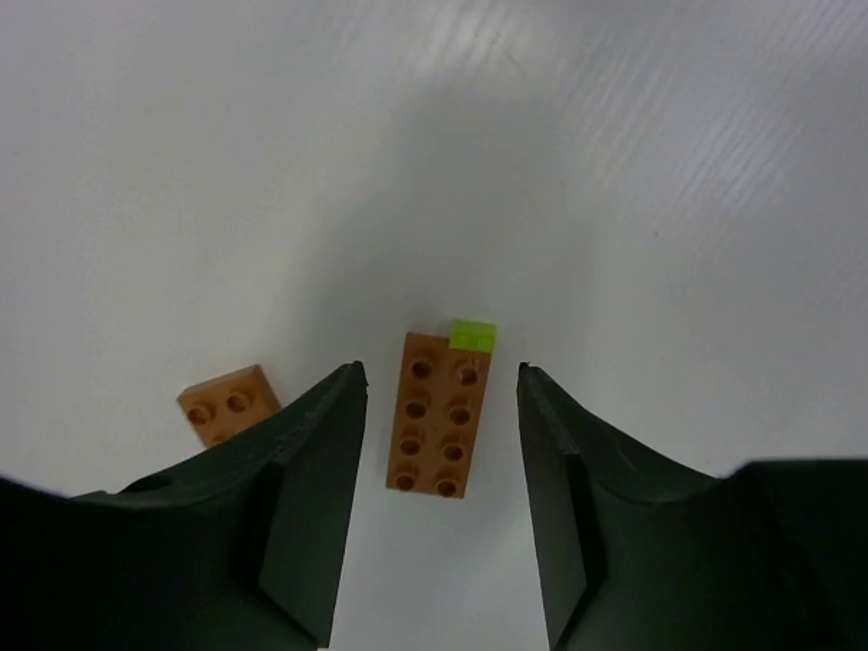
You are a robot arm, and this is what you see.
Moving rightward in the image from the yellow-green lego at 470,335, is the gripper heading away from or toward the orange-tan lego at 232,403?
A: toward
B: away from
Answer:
B: away from
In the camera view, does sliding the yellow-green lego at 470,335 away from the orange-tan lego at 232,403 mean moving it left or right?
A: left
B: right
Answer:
B: right
